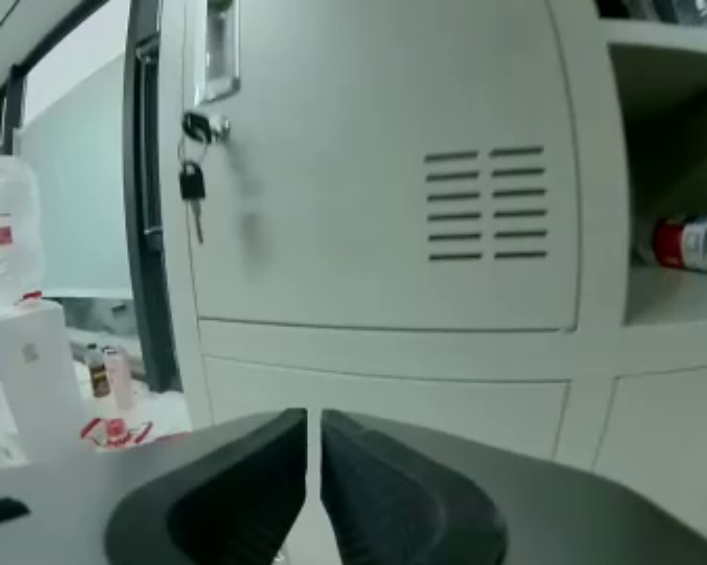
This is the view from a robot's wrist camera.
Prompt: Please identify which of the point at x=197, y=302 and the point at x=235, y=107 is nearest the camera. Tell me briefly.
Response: Going with the point at x=235, y=107.

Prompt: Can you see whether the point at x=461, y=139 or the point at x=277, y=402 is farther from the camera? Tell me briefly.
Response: The point at x=277, y=402.

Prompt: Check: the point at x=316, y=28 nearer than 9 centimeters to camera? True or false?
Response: False.

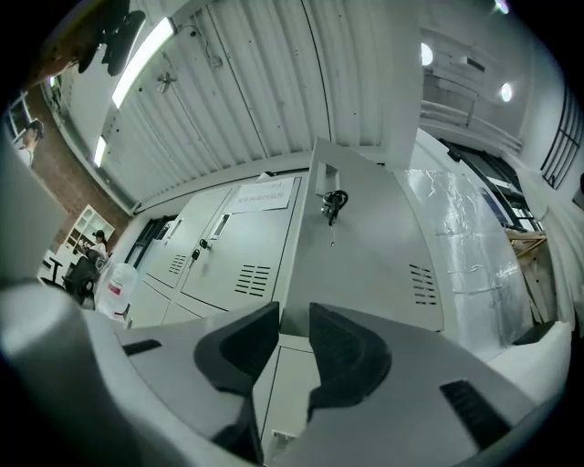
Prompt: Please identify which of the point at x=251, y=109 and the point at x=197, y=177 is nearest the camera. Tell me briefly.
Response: Going with the point at x=251, y=109.

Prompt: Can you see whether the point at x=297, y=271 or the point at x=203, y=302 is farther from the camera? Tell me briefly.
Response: The point at x=203, y=302.

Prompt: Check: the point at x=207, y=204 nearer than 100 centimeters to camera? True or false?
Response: True.

